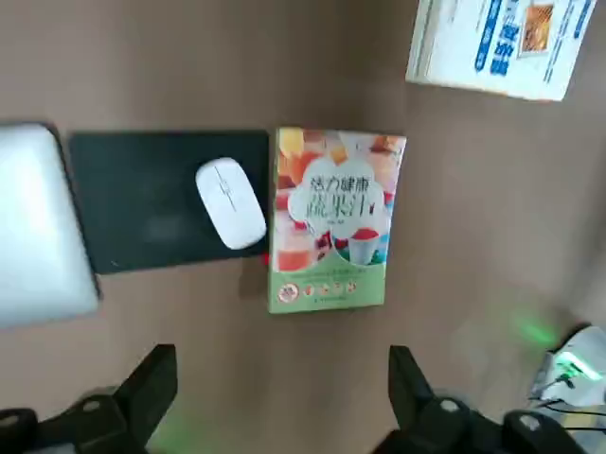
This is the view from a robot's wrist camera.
**Question:** Which has fewer pixel columns between it and the image's right edge: the silver laptop or the book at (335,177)?
**Answer:** The book

**Question:** With y growing downward, would a filter keeping objects whose y is greater than the y of the silver laptop keep the book?
**Answer:** No

**Question:** If a level laser beam moves downward across the image from its top, which of the book or the silver laptop does it cross first?
**Answer:** The book

**Question:** Viewed in portrait after an anticlockwise quarter-turn, does the silver laptop lie toward the top or bottom?
**Answer:** Bottom

